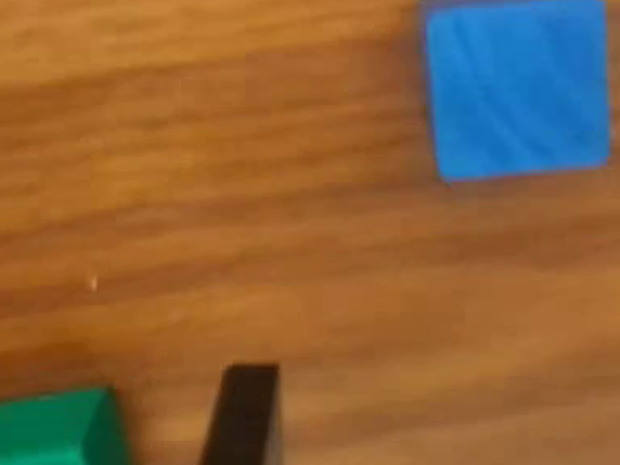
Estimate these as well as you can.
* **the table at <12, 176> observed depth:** 23.4 cm.
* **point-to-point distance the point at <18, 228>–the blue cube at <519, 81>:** 10.5 cm.
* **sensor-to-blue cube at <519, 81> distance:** 19.0 cm.
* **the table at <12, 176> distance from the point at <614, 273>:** 12.0 cm.
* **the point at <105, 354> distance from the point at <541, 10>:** 11.5 cm.
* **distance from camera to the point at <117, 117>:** 22.9 cm.
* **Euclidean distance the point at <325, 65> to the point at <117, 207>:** 5.0 cm.
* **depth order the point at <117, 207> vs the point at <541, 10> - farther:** The point at <117, 207>.
